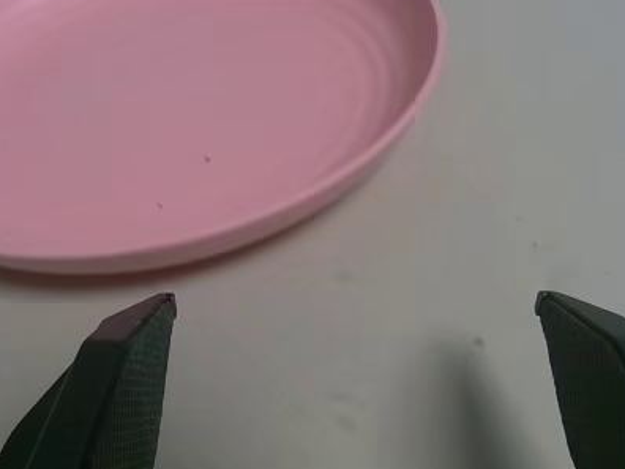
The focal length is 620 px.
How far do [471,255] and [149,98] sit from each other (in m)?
0.131

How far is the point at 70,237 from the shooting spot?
184 mm

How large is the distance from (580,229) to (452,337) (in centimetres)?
5.6

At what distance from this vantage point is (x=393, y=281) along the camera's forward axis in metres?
0.173

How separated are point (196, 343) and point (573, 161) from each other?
0.438 ft

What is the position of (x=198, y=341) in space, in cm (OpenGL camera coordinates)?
(-3.0, -2.8, -16.0)

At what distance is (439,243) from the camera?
0.183 meters

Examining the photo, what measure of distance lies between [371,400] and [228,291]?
52 millimetres

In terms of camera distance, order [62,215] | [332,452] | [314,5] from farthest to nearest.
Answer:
1. [314,5]
2. [62,215]
3. [332,452]

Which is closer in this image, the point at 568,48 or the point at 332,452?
the point at 332,452

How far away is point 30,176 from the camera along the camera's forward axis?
206 mm

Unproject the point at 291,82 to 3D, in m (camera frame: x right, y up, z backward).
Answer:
(-0.008, 0.056, -0.236)

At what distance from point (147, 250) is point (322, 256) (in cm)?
5.1

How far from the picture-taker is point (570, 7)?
0.880ft

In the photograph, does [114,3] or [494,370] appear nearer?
[494,370]

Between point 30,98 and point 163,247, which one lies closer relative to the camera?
point 163,247

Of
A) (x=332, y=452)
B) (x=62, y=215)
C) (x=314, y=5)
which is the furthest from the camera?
(x=314, y=5)

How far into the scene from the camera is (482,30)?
0.258 meters

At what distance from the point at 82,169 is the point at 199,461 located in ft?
0.371

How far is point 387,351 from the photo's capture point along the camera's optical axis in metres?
0.156

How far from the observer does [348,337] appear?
0.160 meters

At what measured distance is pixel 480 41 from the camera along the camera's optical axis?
0.253m

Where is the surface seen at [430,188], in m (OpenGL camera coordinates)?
(0.037, 0.014, -0.199)
